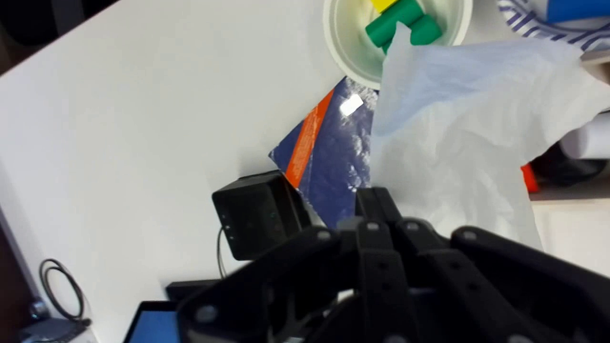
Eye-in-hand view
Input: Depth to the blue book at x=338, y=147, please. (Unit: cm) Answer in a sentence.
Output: Looking through the camera, the blue book at x=338, y=147 is about 44.4 cm away.
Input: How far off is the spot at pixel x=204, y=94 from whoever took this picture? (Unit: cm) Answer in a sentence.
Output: From the lens, the spot at pixel x=204, y=94 is about 58.2 cm away.
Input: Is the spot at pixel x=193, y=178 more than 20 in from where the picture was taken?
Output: Yep
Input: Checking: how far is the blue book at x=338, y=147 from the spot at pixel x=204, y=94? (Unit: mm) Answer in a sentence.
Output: A straight line from the blue book at x=338, y=147 to the spot at pixel x=204, y=94 would be 271 mm long.
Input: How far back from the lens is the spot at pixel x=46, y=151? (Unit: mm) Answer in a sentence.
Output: The spot at pixel x=46, y=151 lies at roughly 875 mm from the camera.
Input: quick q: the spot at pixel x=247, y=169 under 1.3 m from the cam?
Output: Yep
